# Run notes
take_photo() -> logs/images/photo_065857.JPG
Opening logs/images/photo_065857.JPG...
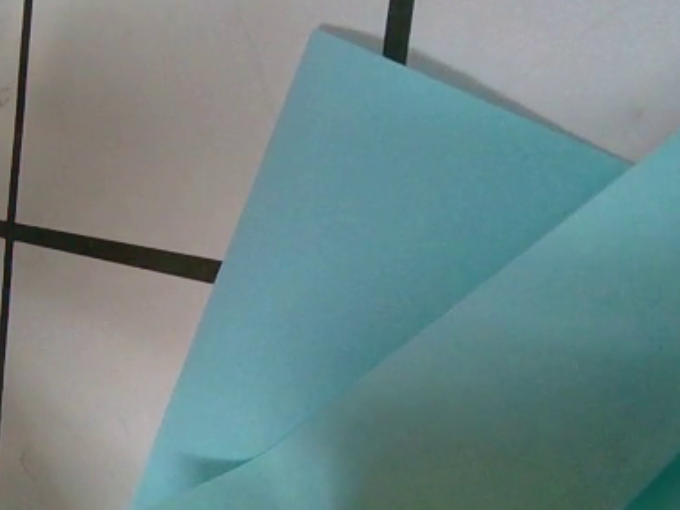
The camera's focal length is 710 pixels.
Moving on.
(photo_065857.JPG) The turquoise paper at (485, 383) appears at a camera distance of 8.4 centimetres.
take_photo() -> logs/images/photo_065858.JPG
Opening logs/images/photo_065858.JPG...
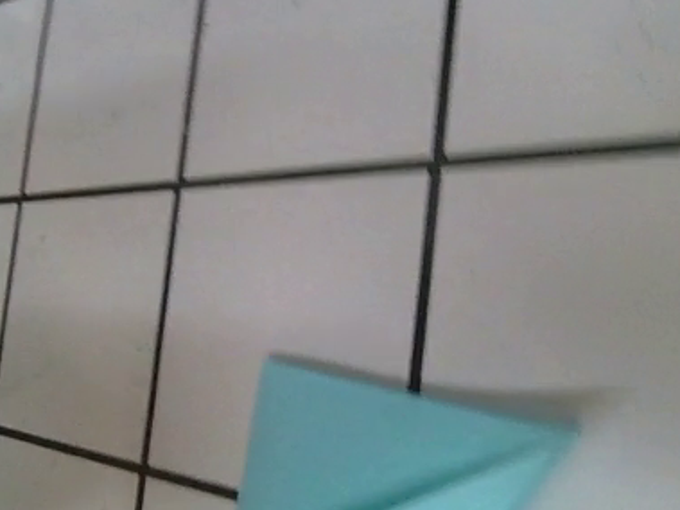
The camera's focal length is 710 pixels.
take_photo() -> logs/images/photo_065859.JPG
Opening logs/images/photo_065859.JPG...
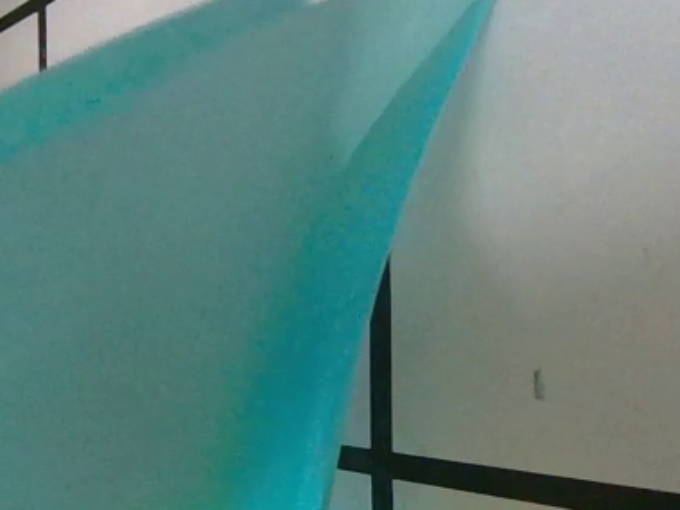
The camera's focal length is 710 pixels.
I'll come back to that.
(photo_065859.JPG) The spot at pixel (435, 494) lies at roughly 10.0 centimetres from the camera.
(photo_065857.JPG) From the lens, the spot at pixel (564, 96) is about 8.1 centimetres away.
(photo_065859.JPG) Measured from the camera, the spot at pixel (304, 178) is 10.8 centimetres away.
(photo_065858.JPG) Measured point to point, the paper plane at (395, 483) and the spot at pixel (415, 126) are 9.7 centimetres apart.
